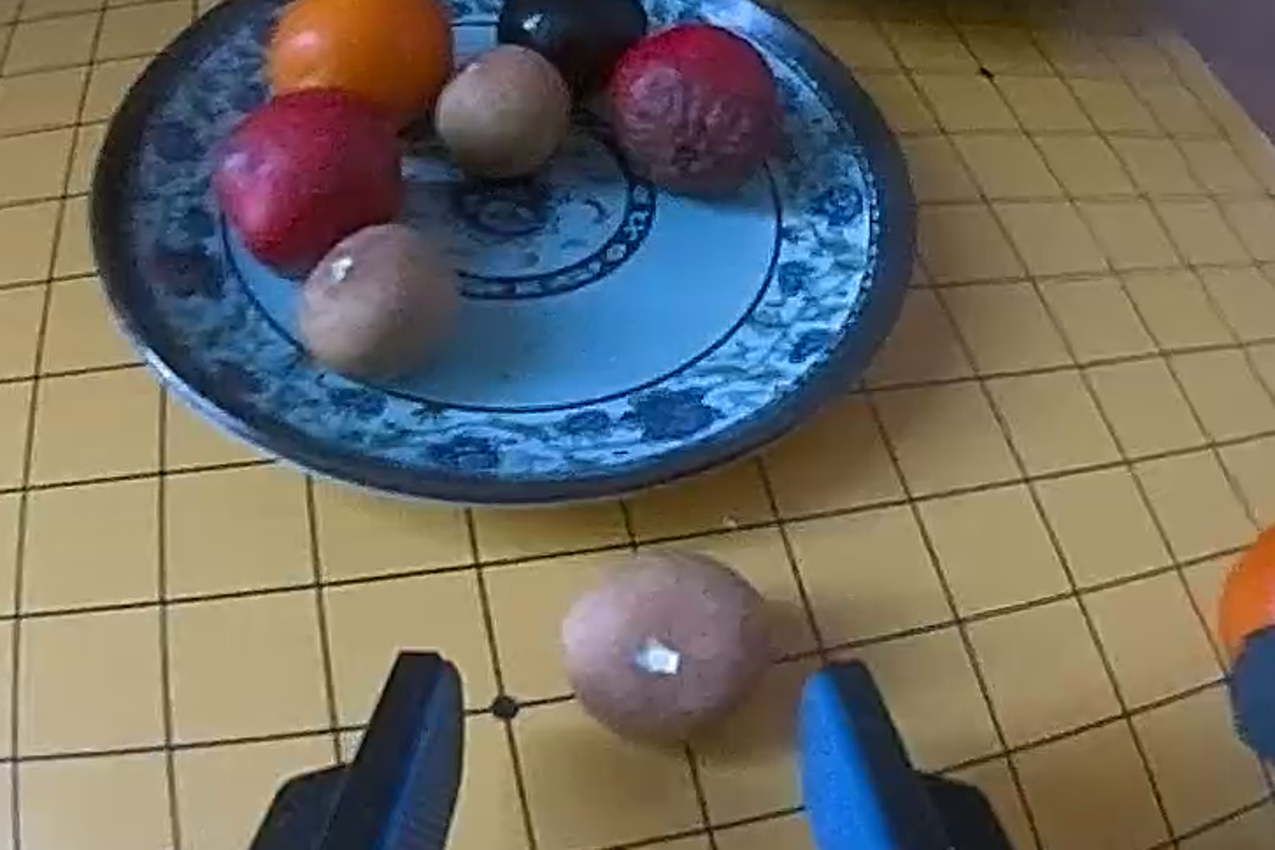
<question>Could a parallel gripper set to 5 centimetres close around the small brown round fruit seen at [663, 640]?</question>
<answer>Yes</answer>
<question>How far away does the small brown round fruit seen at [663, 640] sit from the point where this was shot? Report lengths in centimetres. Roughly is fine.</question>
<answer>It's 13 centimetres away.</answer>
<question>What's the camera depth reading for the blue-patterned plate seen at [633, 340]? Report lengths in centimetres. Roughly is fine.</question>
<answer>Estimated at 18 centimetres.</answer>
